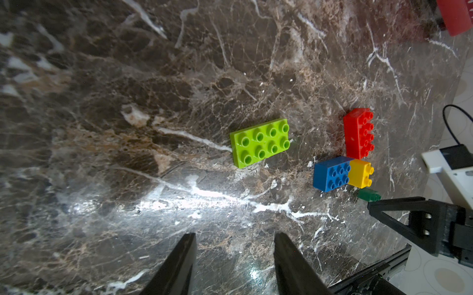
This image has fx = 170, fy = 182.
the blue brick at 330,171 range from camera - 21.2 cm
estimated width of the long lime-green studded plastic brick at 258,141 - 3.1 cm
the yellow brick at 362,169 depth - 21.8 cm
